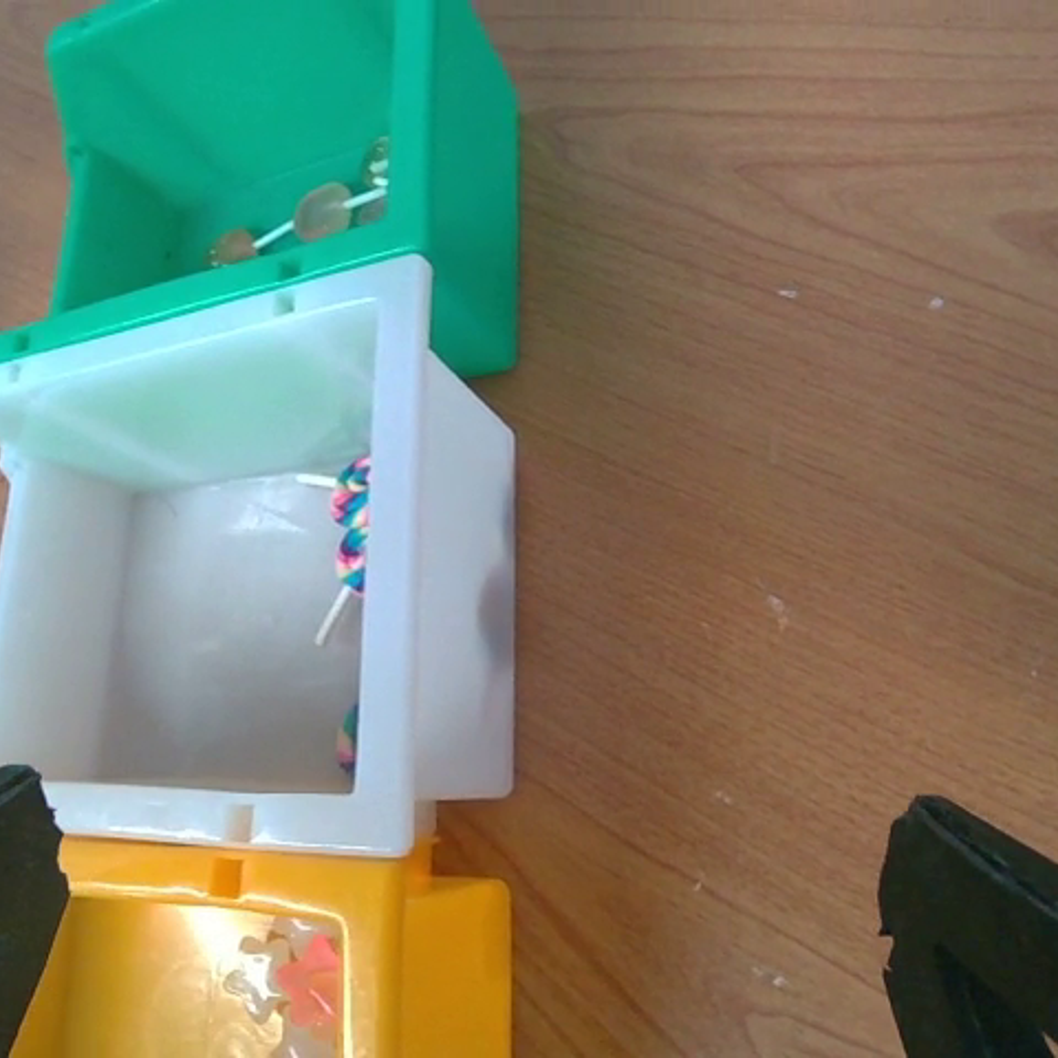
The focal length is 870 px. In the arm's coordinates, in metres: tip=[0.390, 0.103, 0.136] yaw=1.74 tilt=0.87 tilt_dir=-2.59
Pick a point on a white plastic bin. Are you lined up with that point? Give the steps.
White plastic bin: at (150, 671)
Going straight down, the gripper lands at: (697, 832)
Error right in the image: about -0.172 m
Error up in the image: about 0.049 m
Image right, in the arm's axes = (cos(yaw), sin(yaw)) = (cos(1.74), sin(1.74)) = (-0.168, 0.986)
Image up, in the arm's axes = (-sin(yaw), cos(yaw)) = (-0.986, -0.168)
Move = error right * image right + error up * image up = -0.172 * (-0.168, 0.986) + 0.049 * (-0.986, -0.168) = (-0.019, -0.178) m
Goal = tip + move = (0.390, 0.103) + (-0.019, -0.178) = (0.371, -0.075) m
Length of the move = sqrt((-0.019)^2 + (-0.178)^2) = 0.179 m
Lined up (within 0.02 m)? 0.179 >= 0.02, so no
